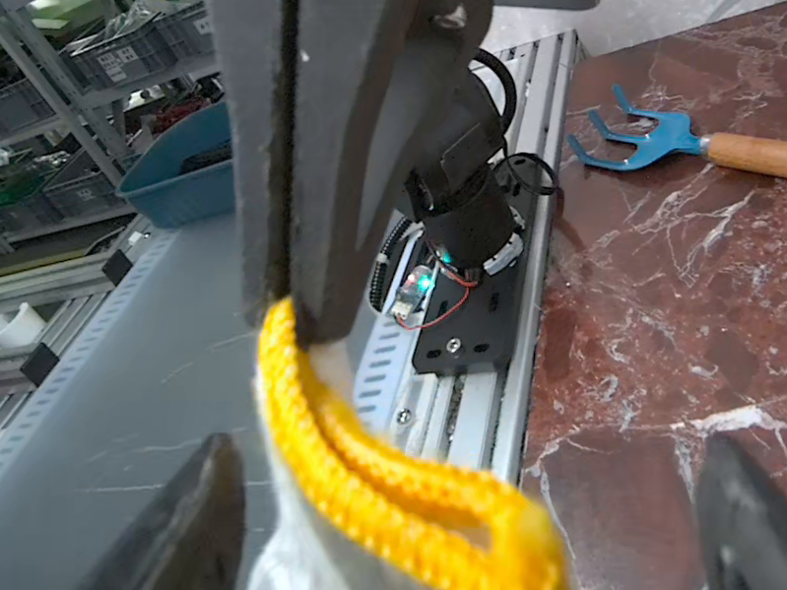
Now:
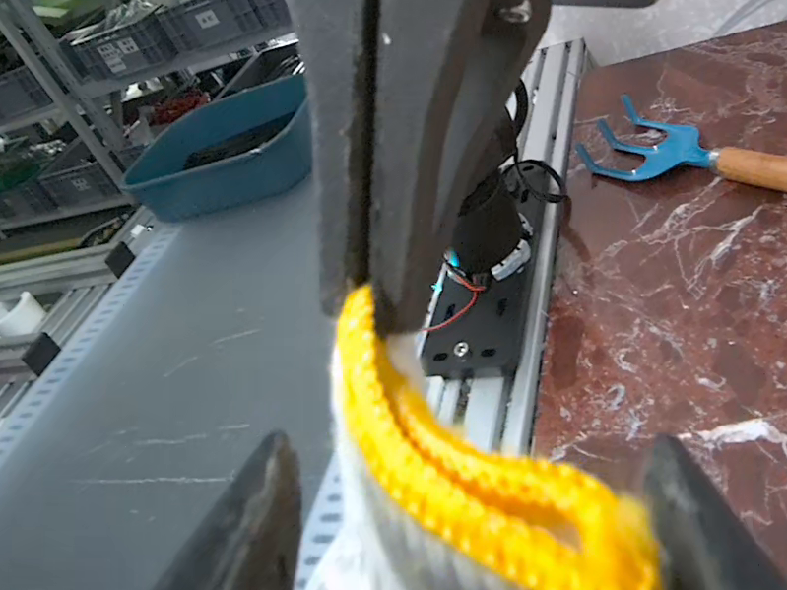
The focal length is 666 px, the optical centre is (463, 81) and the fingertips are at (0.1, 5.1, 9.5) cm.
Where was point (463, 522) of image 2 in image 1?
[384, 530]
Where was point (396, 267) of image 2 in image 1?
[316, 281]
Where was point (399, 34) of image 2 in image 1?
[317, 51]
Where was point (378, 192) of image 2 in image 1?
[298, 207]
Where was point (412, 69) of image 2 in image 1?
[330, 85]
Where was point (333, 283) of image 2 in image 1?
[255, 296]
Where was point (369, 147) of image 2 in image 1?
[289, 162]
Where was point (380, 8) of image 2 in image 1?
[298, 24]
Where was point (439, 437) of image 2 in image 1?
[367, 445]
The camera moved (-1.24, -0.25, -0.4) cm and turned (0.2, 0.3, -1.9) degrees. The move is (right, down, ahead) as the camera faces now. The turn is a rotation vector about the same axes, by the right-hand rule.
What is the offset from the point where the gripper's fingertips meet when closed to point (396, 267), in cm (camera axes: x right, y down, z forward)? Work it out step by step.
In image 1: (316, 281)
Lens distortion: small
With the camera's turn undone = (316, 281) rotated by (-0.2, -0.3, 1.9) degrees = (306, 279)
Disparity in x = 306 - 396 = -90 px
Pixels from centre = 306 - 463 = -157 px
Depth = (focal length · move right - pixels from centre · move ahead) / disparity = (666 · (-1.24) - (-157) · (-0.4)) / (-90) = (-825.84 - 62.8) / (-90) = -888.64 / (-90) = 9.9 cm
Right of the camera ≈ -1.0 cm
Down from the camera ≈ 2.6 cm
Offset = (right, down, depth) - fingertips = (-1.0, 2.6, 9.9) - (0.1, 5.1, 9.5) = (-1.1, -2.5, 0.4) cm
If I closed now, would that point be between the fingertips? no
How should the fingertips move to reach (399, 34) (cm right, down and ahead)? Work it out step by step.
In image 1: (317, 51)
Lens distortion: small
With the camera's turn undone = (317, 51) rotated by (-0.2, -0.3, 1.9) degrees = (314, 48)
Disparity in x = 314 - 399 = -85 px
Pixels from centre = 314 - 463 = -149 px
Depth = (focal length · move right - pixels from centre · move ahead) / disparity = (666 · (-1.24) - (-149) · (-0.4)) / (-85) = (-825.84 - 59.6) / (-85) = -885.44 / (-85) = 10.4 cm
Right of the camera = (x - centre x) · depth / focal length = (399 - 463) · 10.4 / 666 = -1.0 cm
Down from the camera = (y - centre y) · depth / focal length = (34 - 81) · 10.4 / 666 = -0.7 cm
Offset = (right, down, depth) - fingertips = (-1.0, -0.7, 10.4) - (0.1, 5.1, 9.5) = (-1.1, -5.8, 0.9) cm
If I closed now, would that point be between the fingertips? no
